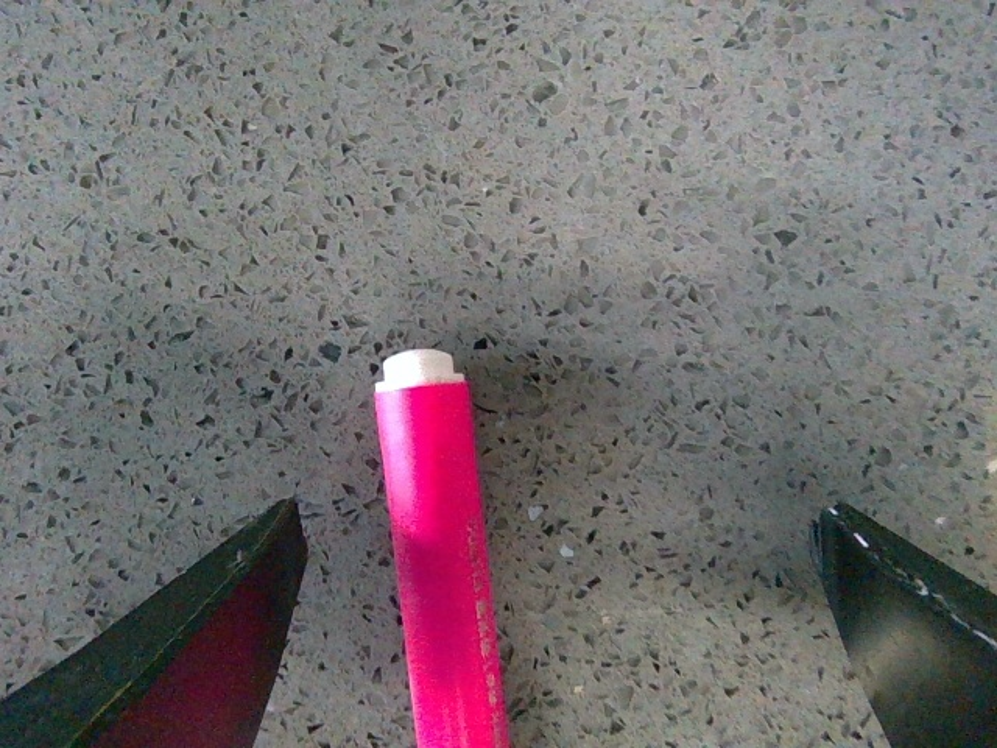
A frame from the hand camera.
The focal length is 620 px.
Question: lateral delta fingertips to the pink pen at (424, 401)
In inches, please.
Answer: left: 0.8in

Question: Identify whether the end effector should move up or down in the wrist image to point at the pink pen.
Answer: up

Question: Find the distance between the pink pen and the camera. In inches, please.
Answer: about 3.8in

